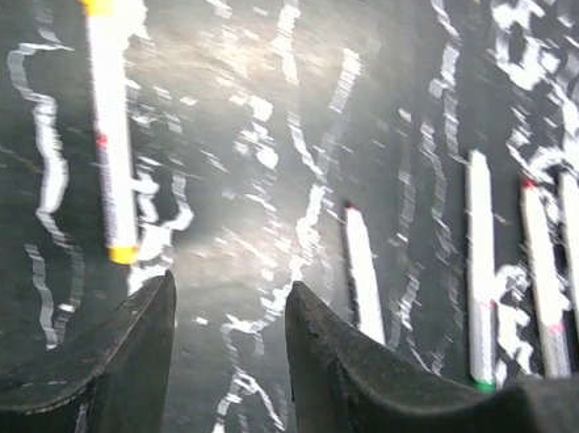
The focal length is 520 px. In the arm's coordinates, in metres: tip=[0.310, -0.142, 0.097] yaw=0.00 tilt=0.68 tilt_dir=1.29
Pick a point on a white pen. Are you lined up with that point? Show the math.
White pen: pixel (577, 235)
Where the gripper would land if lowered vertically: (190, 222)
Gap right in the picture ~ 0.202 m
Gap up in the picture ~ -0.015 m
Picture right, in the arm's axes = (cos(yaw), sin(yaw)) = (cos(0.00), sin(0.00)) = (1.000, 0.000)
Picture up, in the arm's axes = (-sin(yaw), cos(yaw)) = (0.000, 1.000)
Move = gap right * picture right + gap up * picture up = 0.202 * (1.000, 0.000) + (-0.015) * (0.000, 1.000) = (0.202, -0.015) m
Target = tip + move = (0.310, -0.142) + (0.202, -0.015) = (0.512, -0.157) m
Distance to move = sqrt(0.202**2 + (-0.015)**2) = 0.203 m
Lined up (within 0.02 m)? 0.203 >= 0.02, so no
